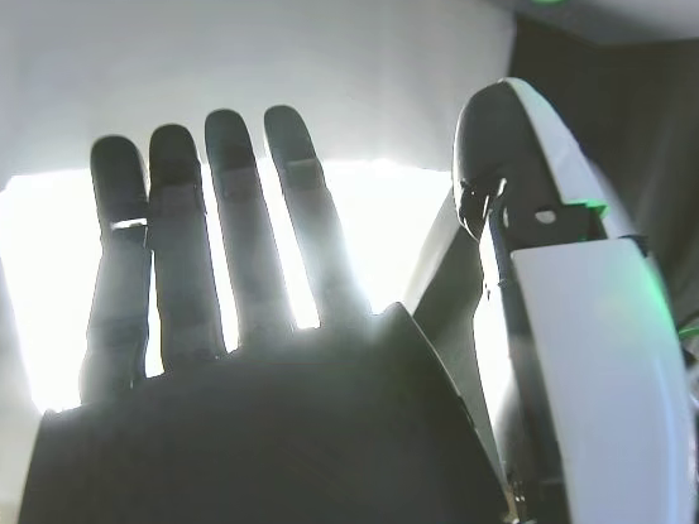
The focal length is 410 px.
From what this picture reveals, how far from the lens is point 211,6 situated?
39.7cm

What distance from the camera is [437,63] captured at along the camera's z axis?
1.852ft

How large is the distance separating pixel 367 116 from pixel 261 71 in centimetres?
14.8

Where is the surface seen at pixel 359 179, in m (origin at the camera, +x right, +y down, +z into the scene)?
(0.014, -0.114, 0.568)

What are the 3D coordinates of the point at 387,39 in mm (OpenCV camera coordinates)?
(48, -278, 509)

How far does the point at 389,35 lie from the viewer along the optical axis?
509 mm

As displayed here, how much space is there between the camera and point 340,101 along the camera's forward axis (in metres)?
0.504

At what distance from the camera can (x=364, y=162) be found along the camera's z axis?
555 millimetres

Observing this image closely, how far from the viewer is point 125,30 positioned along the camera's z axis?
14.65 inches

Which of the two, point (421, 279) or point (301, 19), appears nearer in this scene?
point (301, 19)

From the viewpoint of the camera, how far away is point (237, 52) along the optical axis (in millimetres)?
426

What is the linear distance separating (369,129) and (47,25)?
1.147 ft

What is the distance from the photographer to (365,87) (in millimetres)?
514

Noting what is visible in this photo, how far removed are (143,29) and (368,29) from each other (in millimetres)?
251

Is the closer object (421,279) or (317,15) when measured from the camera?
(317,15)

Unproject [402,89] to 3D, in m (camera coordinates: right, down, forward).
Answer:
(0.071, -0.232, 0.545)

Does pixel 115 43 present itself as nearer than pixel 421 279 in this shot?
Yes

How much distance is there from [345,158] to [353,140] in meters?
0.025

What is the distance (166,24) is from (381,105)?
26.4 centimetres

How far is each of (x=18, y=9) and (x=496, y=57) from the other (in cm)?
59.2

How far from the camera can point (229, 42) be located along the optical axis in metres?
0.418
